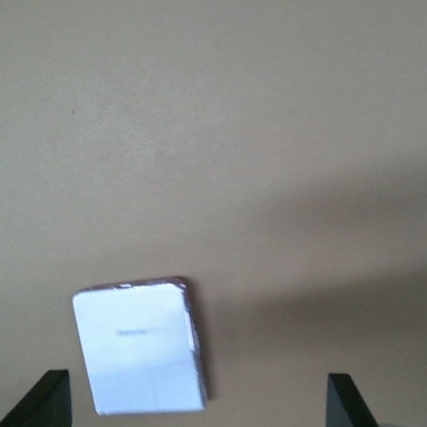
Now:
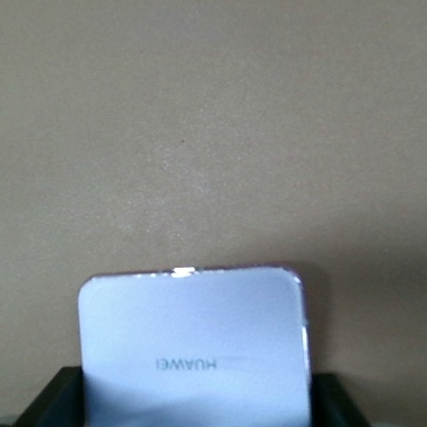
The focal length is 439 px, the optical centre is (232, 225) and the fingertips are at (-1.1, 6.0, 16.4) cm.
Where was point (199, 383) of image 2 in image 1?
[139, 343]
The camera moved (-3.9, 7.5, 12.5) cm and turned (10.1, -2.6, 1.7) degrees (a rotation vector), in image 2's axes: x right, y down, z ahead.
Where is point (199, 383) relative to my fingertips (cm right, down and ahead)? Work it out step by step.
Match in image 1: (139, 343)
Lens distortion: small
With the camera's turn undone = (139, 343) rotated by (-10.1, 2.6, -1.7) degrees = (159, 432)
Parallax in y = 432 − 383 = 49 px
Pixels from centre = 432 − 225 = 207 px
Depth = (focal length × move down − pixels from centre × move ahead) / parallax = (439 × 7.5 − 207 × 12.5) / 49 = (3292.5 − 2587.5) / 49 = 705 / 49 = 14.4 cm
Right of the camera = (x − centre x) × depth / focal length = (199 − 232) × 14.4 / 439 = -1.1 cm
Down from the camera = (y − centre y) × depth / focal length = (383 − 225) × 14.4 / 439 = 5.2 cm
Offset = (right, down, depth) − fingertips = (-1.1, 5.2, 14.4) − (-1.1, 6.0, 16.4) = (0.0, -0.8, -2.0) cm
Is that point where the fingertips would close? maybe
